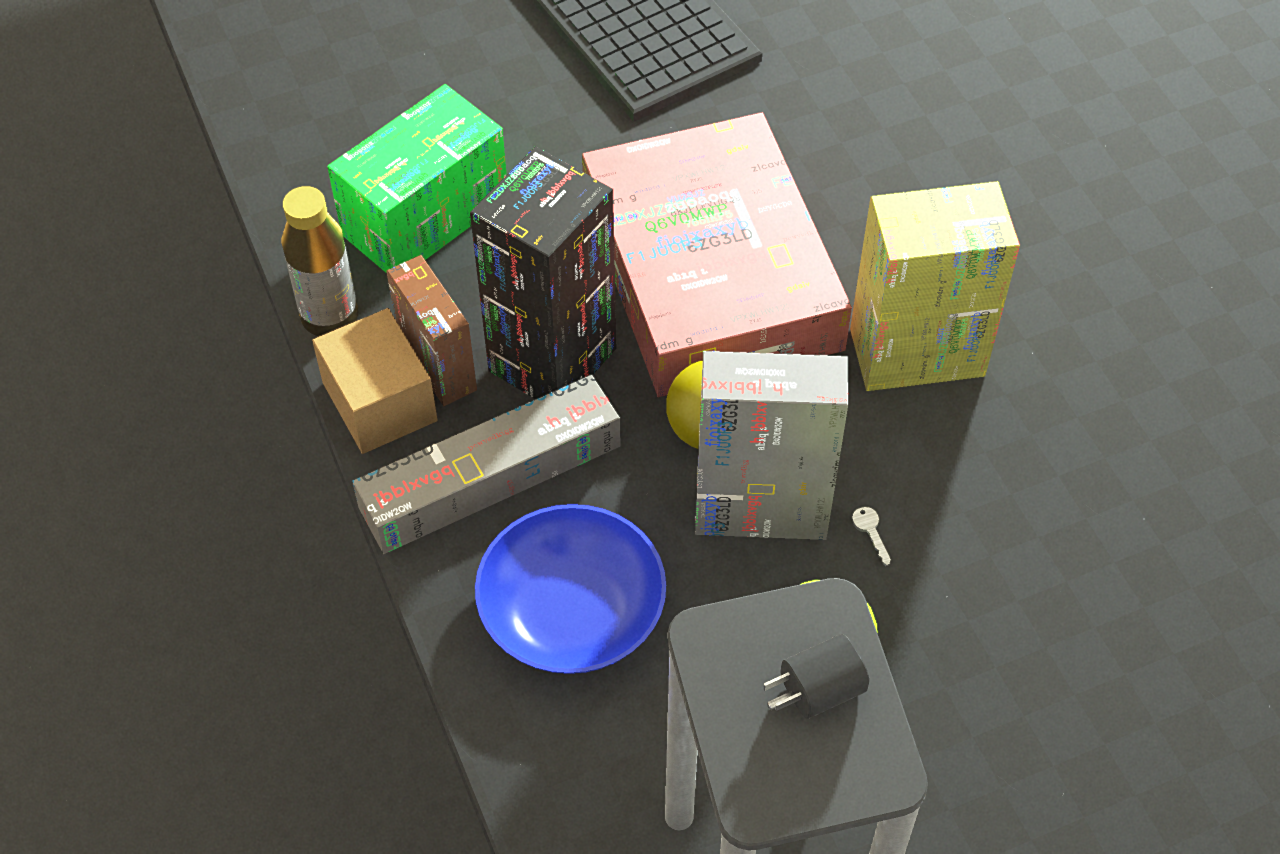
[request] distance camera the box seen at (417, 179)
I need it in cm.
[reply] I'd say 143 centimetres.
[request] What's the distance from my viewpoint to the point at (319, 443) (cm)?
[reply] 216 centimetres, roughly.
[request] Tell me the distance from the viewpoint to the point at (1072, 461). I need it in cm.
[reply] About 139 centimetres.
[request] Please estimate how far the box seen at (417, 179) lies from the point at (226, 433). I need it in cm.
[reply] Around 82 centimetres, point to point.
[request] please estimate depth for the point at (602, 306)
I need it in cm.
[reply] 138 centimetres from the camera.
